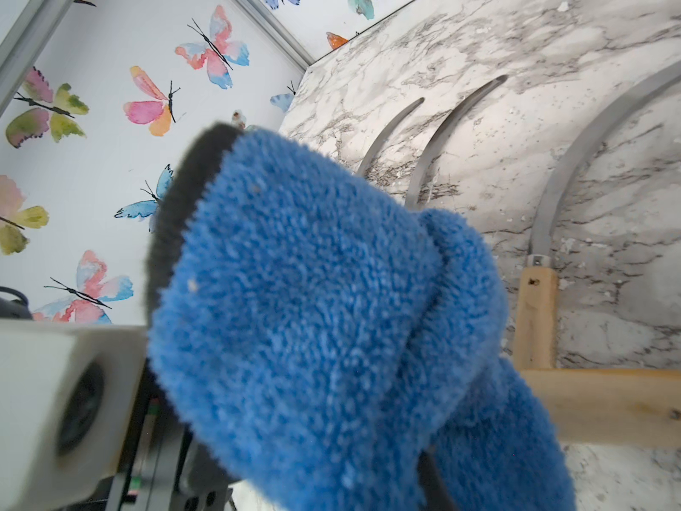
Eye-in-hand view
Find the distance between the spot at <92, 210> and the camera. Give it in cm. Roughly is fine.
59 cm

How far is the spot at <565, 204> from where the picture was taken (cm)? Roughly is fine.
19 cm

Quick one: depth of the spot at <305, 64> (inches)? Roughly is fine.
29 in

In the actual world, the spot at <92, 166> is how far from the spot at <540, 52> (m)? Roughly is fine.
0.73 m

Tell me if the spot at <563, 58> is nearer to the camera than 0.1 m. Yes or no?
No

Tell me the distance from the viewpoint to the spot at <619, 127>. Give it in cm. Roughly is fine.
18 cm

